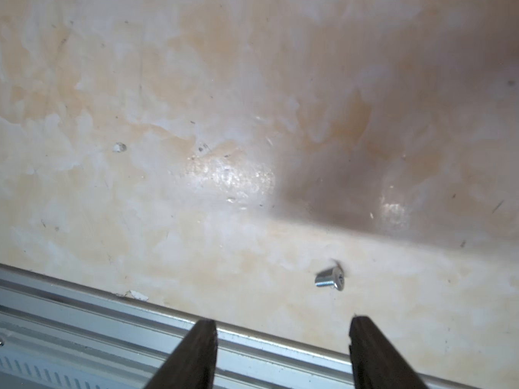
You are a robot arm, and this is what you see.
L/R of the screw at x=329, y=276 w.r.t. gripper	right
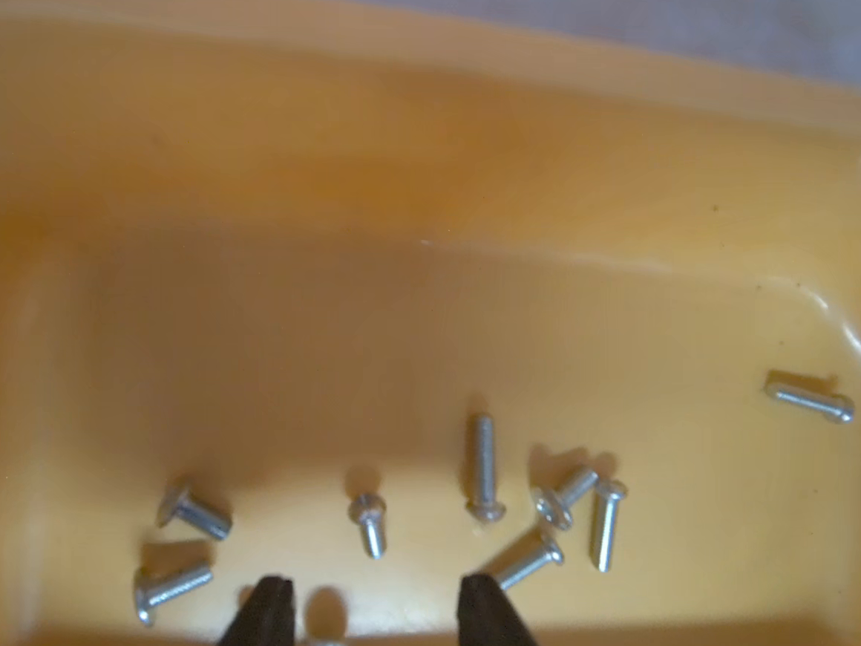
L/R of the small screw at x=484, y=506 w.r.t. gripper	right
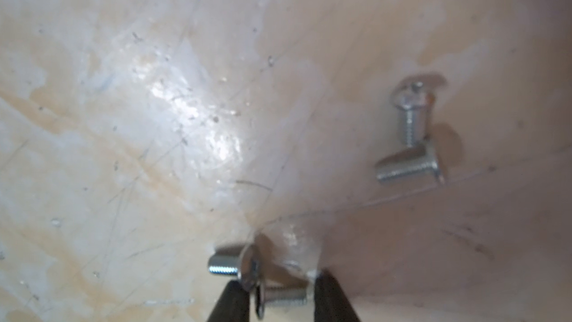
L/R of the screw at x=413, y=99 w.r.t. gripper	right
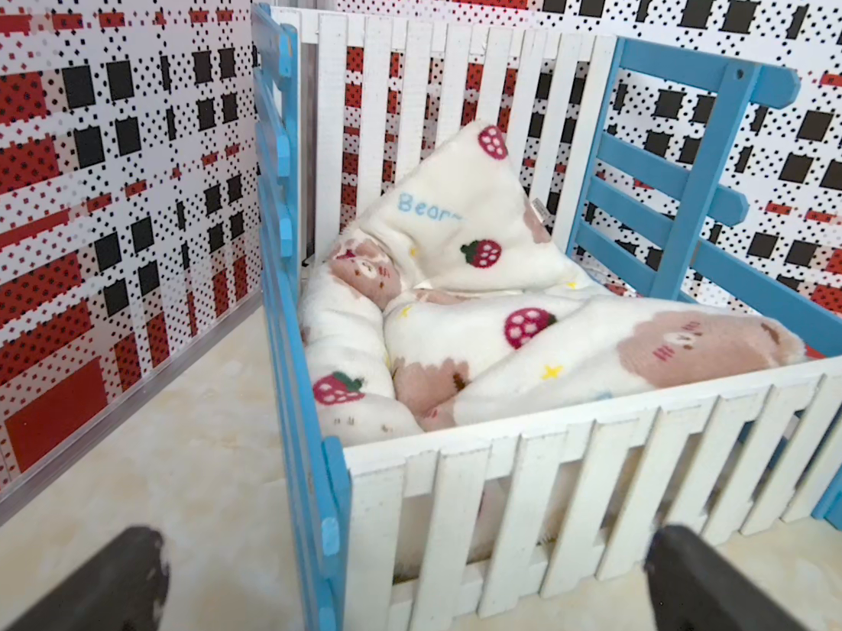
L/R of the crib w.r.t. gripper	right
